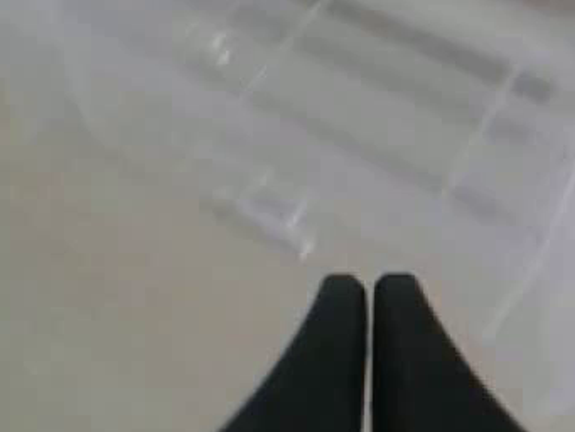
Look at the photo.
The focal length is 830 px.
I'm trying to tell which is farther from the camera, point (526, 152) or point (380, 338).
Point (526, 152).
Point (236, 341) is how far from point (93, 294)?
2.6 inches.
i need the depth for point (270, 247)
15.6 inches.
Point (93, 294) — depth?
14.8 inches.
What's the distance from my viewpoint to point (236, 341)?
14.5 inches.
